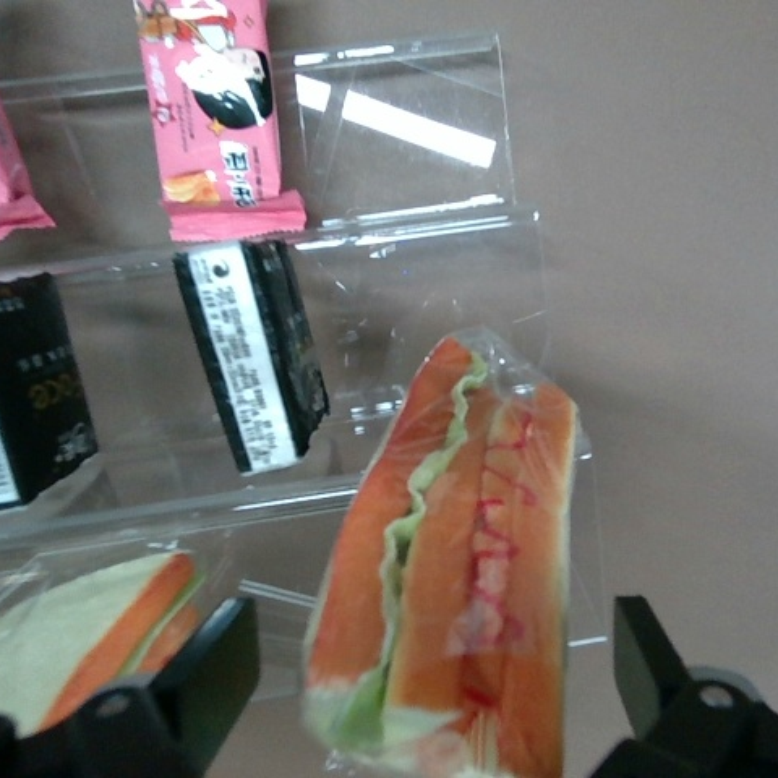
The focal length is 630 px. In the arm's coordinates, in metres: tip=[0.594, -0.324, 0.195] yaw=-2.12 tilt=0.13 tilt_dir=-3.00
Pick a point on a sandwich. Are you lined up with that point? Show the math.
Sandwich: pixel (456, 568)
Going straight down, the gripper lands at: (441, 604)
Error right in the picture ≈ 0.004 m
Error up in the picture ≈ 0.025 m
Picture right, in the arm's axes = (cos(yaw), sin(yaw)) = (cos(-2.12), sin(-2.12)) = (-0.522, -0.853)
Picture up, in the arm's axes = (-sin(yaw), cos(yaw)) = (0.853, -0.522)
Move = error right * picture right + error up * picture up = 0.004 * (-0.522, -0.853) + 0.025 * (0.853, -0.522) = (0.019, -0.016) m
New position = tip + move = (0.594, -0.324) + (0.019, -0.016) = (0.613, -0.340) m
Distance to move = sqrt(0.019^2 + (-0.016)^2) = 0.025 m
Lined up (within 0.02 m)? 0.025 >= 0.02, so no
